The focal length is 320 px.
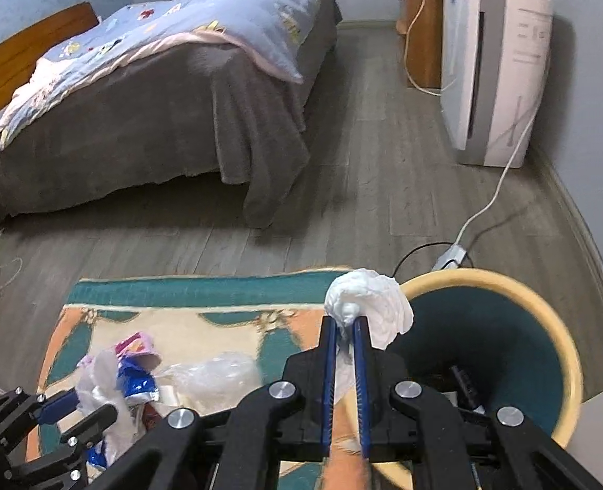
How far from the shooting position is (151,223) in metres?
0.962

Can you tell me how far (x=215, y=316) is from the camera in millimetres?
402

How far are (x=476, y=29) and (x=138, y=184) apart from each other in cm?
103.4

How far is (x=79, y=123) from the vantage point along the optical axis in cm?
78.0

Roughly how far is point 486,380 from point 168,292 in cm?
50.2

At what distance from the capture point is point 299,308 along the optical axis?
0.384 m

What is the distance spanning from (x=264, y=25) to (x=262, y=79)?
0.505 ft

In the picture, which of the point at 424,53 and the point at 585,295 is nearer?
the point at 585,295

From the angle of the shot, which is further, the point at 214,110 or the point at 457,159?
the point at 457,159

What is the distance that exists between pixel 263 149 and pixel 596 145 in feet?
2.644

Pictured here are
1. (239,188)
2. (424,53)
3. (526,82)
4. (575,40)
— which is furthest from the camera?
(424,53)

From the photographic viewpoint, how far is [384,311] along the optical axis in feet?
0.413

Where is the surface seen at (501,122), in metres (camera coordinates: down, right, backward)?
(-0.359, 0.558, -0.749)

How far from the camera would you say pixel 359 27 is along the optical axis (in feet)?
8.177

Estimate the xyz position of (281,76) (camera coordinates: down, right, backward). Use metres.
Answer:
(-0.394, -0.057, -0.687)

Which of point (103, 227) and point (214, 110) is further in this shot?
point (103, 227)

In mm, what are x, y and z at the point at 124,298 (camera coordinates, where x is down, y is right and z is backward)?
(80, -279, -450)

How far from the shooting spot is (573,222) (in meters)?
0.606

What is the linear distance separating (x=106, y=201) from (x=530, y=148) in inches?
61.37

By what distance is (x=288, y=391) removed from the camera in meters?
0.075

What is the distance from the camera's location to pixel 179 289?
438 millimetres

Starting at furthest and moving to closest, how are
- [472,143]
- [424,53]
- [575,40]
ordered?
[424,53]
[472,143]
[575,40]

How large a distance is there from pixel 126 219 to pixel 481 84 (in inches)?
46.48
